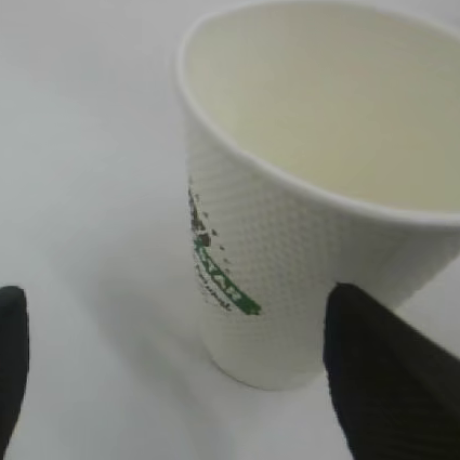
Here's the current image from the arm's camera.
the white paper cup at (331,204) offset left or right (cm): right: 3
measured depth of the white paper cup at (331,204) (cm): 11
